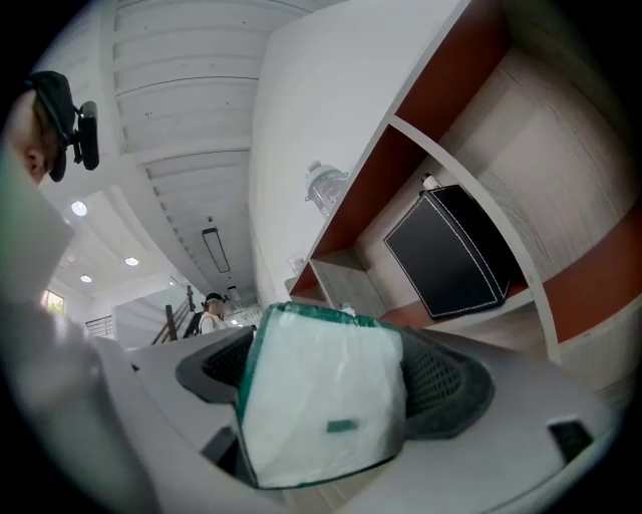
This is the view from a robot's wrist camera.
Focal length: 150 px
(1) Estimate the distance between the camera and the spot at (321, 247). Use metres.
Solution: roughly 0.340 meters
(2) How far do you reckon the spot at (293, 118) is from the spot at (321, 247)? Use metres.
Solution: roughly 0.609 meters
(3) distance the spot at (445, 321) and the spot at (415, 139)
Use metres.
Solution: roughly 0.191 meters
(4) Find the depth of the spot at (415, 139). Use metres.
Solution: roughly 0.111 meters
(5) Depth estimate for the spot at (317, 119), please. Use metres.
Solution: roughly 0.396 meters
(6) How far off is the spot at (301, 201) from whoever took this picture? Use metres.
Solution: roughly 0.616 meters
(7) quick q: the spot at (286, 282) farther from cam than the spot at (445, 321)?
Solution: yes
